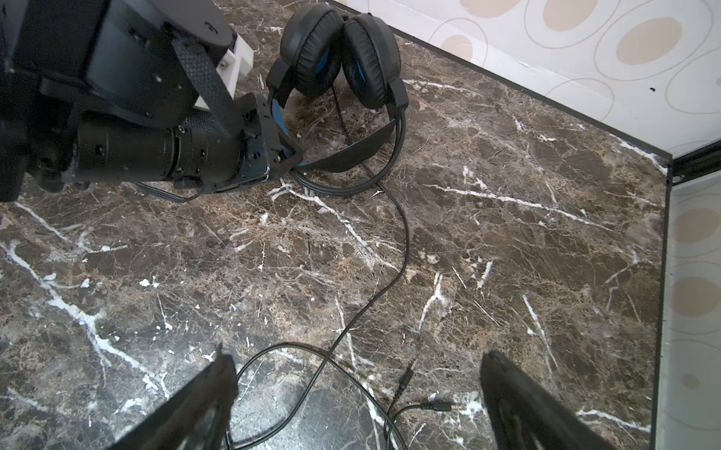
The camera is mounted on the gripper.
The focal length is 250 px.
1. right of the claw: the black headset?
no
2. What is the vertical displacement of the black headset from the gripper axis in the gripper frame? Give it in inches. Round it.
up by 5 inches
3. Next target the ear cup at pixel <361, 63>: what gripper-frame move gets the fingertips there? Give it in inches. Round it.
right by 0 inches; up by 4 inches; forward by 11 inches
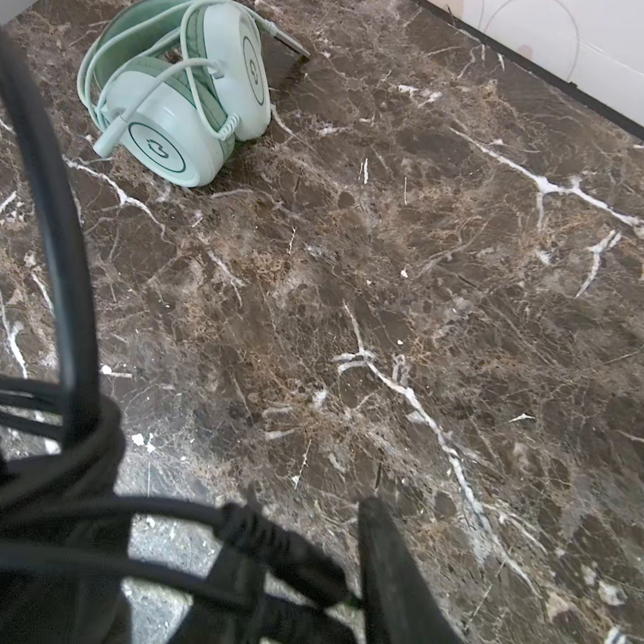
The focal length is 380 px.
4. right of the claw: the mint-green headphones?
no
5. What is the vertical displacement of the mint-green headphones from the gripper axis in the gripper frame? Give it in inches. Round it.
up by 3 inches
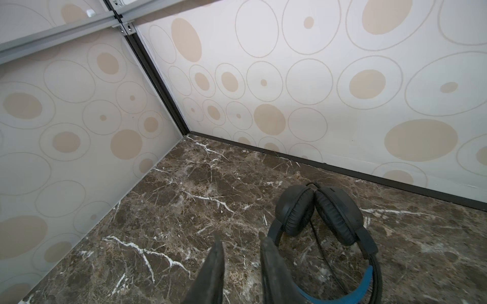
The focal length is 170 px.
6. right of the claw: the black headphones?
yes
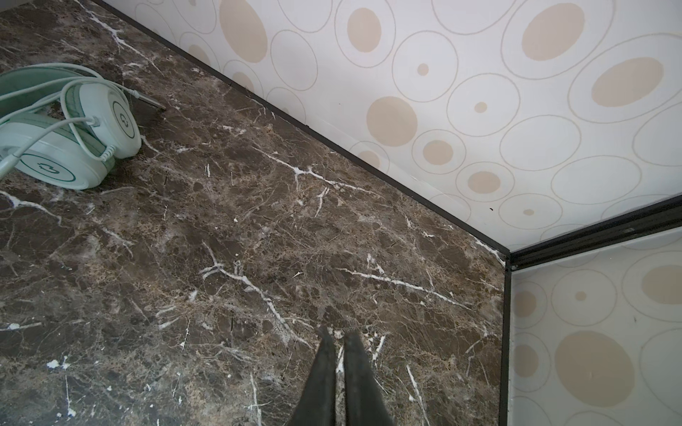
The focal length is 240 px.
7. right of the claw: the mint-green headset?
no
